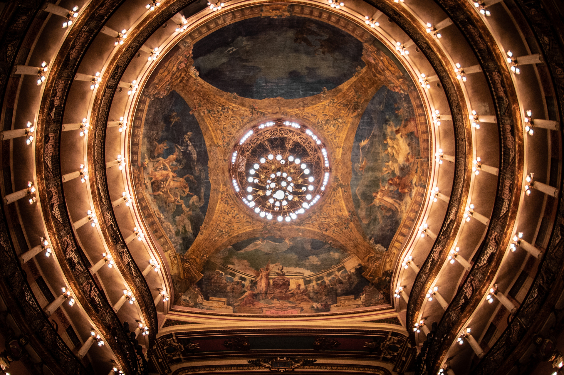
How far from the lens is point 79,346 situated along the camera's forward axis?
1481 centimetres

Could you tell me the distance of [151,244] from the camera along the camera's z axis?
1923cm

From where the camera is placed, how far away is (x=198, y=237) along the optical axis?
21.3 meters

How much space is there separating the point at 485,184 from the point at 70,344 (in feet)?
56.7

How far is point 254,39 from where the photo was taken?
19109 millimetres

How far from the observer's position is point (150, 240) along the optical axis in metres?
19.2

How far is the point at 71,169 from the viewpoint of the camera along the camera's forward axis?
1566 centimetres

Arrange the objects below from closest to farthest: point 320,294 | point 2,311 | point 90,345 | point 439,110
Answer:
point 2,311 < point 90,345 < point 439,110 < point 320,294

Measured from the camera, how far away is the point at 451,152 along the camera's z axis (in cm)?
1734

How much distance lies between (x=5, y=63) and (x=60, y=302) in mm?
8066

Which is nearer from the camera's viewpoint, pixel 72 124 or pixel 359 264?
pixel 72 124

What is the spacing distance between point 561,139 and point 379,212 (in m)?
9.97

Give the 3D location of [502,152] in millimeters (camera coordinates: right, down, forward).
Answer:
(7828, -1229, 13719)

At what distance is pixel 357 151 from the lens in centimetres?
2150

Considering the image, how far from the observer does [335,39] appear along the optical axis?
1866cm

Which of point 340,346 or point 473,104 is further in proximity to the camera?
point 340,346

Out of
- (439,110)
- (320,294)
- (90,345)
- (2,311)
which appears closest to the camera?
(2,311)

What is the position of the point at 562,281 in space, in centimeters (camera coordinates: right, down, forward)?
(812, 272, 1121)

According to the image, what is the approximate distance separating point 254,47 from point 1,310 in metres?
15.1

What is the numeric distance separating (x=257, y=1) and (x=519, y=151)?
12181 mm

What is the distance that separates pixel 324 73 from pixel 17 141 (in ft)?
46.6

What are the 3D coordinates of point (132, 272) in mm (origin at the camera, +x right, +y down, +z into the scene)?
(-6617, 3794, 17172)

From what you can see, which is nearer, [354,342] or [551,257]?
[551,257]
